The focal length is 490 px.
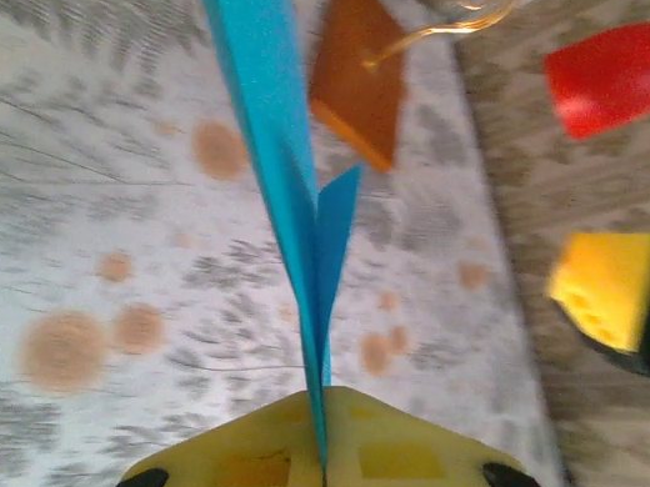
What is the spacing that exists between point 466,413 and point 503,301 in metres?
0.193

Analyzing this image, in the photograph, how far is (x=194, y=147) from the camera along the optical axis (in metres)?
0.340

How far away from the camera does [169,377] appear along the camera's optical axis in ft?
0.947

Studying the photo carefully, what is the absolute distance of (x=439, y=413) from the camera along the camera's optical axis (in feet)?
1.611

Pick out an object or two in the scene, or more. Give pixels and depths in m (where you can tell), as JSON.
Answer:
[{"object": "orange-brown board", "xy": [355, 73], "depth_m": 0.494}, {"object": "paper", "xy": [268, 121]}]

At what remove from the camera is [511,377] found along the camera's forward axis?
0.634m

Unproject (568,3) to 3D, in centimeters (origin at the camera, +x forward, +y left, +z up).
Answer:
(69.4, -35.0, 34.6)

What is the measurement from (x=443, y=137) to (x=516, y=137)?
0.171 m

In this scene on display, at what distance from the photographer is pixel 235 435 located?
73 millimetres

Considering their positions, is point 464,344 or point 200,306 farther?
point 464,344

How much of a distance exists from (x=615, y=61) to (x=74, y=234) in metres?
0.413

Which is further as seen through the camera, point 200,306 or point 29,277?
point 200,306

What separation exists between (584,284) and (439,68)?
561mm

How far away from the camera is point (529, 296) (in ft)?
2.429

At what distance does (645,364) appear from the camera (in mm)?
224

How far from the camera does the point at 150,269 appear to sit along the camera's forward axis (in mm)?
295

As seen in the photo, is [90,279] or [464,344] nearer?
[90,279]

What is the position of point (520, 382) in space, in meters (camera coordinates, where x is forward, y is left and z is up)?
(0.649, -0.258, -0.184)
